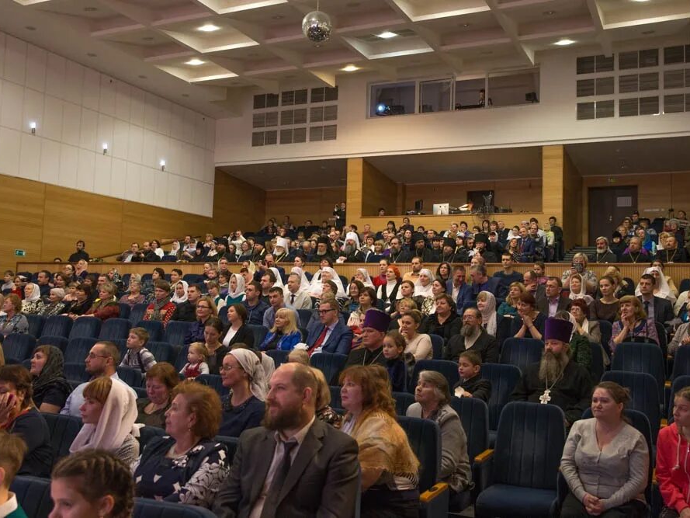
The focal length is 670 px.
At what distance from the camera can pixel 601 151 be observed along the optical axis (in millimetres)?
14476

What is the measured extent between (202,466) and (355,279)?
531 centimetres

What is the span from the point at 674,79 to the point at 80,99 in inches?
474

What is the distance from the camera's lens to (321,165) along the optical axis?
55.3 feet

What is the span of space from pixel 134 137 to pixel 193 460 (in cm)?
1401

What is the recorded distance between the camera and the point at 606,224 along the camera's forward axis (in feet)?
54.2

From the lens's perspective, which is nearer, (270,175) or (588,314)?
(588,314)

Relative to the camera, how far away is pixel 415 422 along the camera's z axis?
319cm

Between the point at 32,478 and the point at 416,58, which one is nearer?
the point at 32,478

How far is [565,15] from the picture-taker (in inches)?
465

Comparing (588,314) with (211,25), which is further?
(211,25)

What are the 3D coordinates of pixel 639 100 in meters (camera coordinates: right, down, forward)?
(5.90, -3.17, 13.40)

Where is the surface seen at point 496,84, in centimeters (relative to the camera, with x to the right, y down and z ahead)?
(332, -383, 1473)

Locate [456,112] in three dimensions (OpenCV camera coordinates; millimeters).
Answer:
(2484, -3260, 14934)

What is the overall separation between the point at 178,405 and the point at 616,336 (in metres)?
4.04

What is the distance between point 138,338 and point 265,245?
7.35 m

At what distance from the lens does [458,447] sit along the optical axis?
10.9 ft

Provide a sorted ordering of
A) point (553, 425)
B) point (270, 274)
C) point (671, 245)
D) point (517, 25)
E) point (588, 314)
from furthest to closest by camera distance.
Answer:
point (517, 25) > point (671, 245) > point (270, 274) > point (588, 314) > point (553, 425)

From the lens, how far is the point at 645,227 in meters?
12.1

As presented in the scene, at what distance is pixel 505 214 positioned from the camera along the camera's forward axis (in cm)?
1414

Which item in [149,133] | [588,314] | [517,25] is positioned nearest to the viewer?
[588,314]

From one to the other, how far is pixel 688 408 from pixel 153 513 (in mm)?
2371

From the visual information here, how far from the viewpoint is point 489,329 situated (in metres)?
5.90
